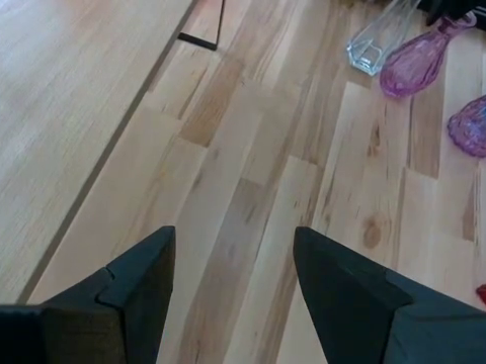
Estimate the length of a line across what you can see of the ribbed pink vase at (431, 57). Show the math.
Actual size ≈ 4.7 cm
Endpoints: (417, 37), (440, 69)
Size in pixels = √((440 - 417)² + (69 - 37)²) = 39 px
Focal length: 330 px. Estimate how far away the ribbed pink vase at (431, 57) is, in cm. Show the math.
Depth = focal length × actual size / size in pixels = 330 × 4.7 / 39 = 39.8 cm
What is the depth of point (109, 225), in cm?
32.3
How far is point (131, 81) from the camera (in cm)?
21.7
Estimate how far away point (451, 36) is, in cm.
35.9
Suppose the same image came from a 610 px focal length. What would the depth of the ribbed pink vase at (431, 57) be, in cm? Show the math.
Depth = focal length × actual size / size in pixels = 610 × 4.7 / 39 = 73.5 cm
